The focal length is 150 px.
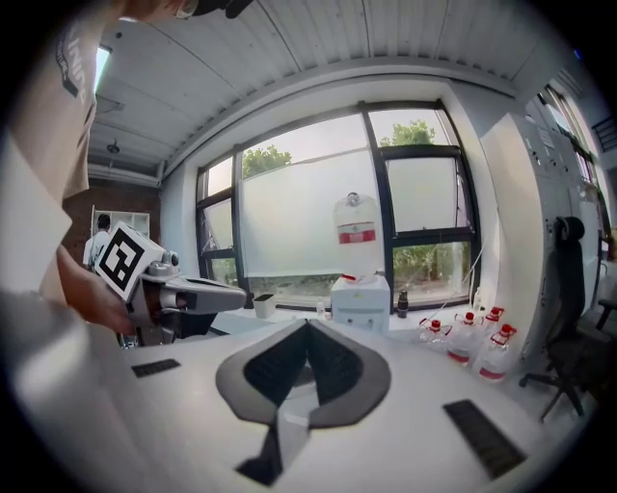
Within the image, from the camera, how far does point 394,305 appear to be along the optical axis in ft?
4.02

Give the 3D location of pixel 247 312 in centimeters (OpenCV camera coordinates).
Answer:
(-71.1, 74.4, 148.5)

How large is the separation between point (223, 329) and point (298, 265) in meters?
1.29

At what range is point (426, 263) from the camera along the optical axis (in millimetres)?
1205

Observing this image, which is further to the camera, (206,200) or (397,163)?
(206,200)

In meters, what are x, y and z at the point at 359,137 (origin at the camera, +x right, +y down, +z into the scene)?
(0.512, -1.152, 1.271)

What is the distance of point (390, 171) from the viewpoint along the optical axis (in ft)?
3.93

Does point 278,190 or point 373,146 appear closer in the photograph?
point 373,146

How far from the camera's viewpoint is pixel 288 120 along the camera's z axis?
1.42 metres

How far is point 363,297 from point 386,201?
35.61 inches

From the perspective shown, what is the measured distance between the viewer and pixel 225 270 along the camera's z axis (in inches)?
74.60

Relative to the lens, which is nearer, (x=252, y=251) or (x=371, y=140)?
(x=371, y=140)

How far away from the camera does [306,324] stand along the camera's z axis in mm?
102

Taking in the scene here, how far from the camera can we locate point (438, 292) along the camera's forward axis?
117.6 cm

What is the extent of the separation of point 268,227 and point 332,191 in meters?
0.82

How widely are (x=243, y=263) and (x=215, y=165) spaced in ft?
5.48

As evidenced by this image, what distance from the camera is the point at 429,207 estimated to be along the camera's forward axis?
3.711 ft

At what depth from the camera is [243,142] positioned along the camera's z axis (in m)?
1.68

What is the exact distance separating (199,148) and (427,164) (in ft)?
9.55

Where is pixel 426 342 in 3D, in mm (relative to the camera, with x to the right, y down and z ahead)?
(806, 665, 737)

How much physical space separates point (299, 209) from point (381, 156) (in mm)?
965
